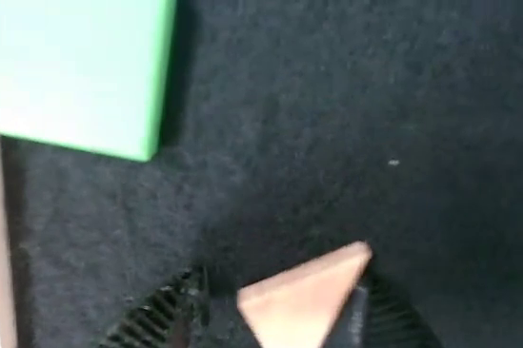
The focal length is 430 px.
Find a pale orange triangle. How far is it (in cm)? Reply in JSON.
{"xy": [305, 309], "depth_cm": 11.2}
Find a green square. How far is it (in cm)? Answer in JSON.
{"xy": [76, 71], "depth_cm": 8.9}
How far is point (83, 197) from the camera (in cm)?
10.8
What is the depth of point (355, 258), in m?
0.108
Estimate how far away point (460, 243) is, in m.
0.109
